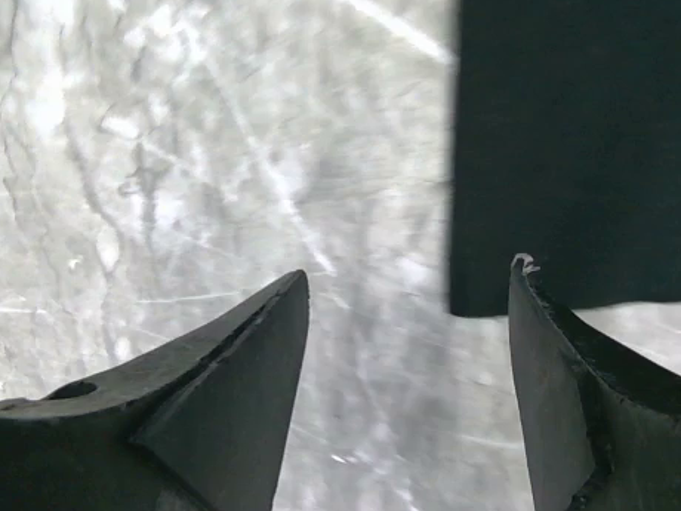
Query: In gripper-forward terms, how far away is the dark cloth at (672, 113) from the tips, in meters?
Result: The dark cloth at (672, 113): 0.070m.
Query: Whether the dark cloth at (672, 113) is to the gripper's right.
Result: yes
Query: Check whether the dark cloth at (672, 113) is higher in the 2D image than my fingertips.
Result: Yes.
